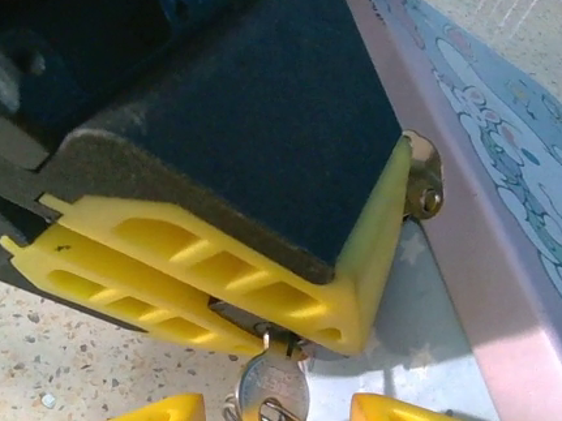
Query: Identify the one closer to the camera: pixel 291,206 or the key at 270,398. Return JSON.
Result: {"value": "pixel 291,206"}
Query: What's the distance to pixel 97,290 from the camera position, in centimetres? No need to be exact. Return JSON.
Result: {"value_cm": 9}
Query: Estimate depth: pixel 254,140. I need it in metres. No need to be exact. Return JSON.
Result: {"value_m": 0.07}
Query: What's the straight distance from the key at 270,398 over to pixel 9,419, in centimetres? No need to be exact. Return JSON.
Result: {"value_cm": 10}
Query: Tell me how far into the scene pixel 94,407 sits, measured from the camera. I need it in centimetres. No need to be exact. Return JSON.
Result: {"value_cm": 16}
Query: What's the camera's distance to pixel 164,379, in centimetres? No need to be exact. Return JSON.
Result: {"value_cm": 17}
